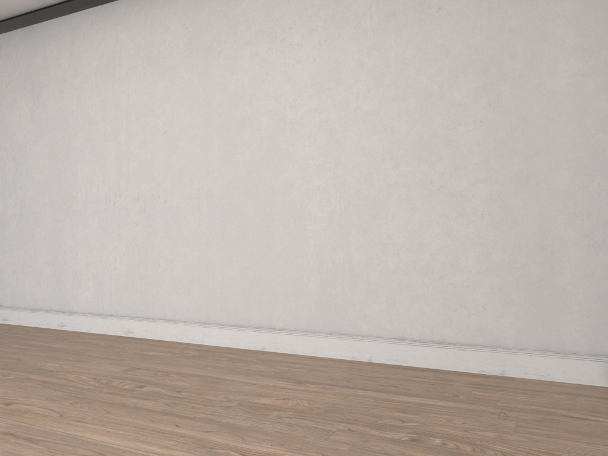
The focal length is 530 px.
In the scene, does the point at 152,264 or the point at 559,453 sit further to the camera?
the point at 152,264

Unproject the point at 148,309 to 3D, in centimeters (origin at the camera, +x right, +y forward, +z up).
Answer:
(-109, 371, -54)

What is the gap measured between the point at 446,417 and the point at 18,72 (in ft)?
14.0

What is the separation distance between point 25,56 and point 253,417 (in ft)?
12.4

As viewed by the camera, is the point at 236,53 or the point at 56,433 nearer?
the point at 56,433

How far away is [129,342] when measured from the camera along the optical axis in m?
3.56

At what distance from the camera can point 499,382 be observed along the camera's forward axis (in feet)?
8.22

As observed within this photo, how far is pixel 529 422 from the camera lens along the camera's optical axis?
1970 millimetres

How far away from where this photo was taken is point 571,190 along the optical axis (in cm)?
251

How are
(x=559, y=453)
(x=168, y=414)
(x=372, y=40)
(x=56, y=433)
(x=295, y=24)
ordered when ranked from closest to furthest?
(x=559, y=453), (x=56, y=433), (x=168, y=414), (x=372, y=40), (x=295, y=24)

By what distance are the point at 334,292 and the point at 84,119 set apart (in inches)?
94.9

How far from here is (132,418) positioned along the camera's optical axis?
6.73 feet

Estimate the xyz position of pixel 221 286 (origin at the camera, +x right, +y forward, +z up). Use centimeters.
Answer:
(-54, 343, -35)

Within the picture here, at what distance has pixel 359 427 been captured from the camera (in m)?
1.94

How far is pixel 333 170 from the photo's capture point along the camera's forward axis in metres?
3.07

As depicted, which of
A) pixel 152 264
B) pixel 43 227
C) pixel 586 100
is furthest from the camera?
pixel 43 227

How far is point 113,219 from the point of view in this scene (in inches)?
152

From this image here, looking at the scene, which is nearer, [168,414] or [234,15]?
[168,414]

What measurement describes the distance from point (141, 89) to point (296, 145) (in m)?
1.34

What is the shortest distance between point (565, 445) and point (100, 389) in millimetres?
1949

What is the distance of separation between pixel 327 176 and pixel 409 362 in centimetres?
115

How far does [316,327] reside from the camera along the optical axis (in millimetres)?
3119

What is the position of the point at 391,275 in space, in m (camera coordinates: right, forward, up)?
(0.48, 2.91, -0.24)
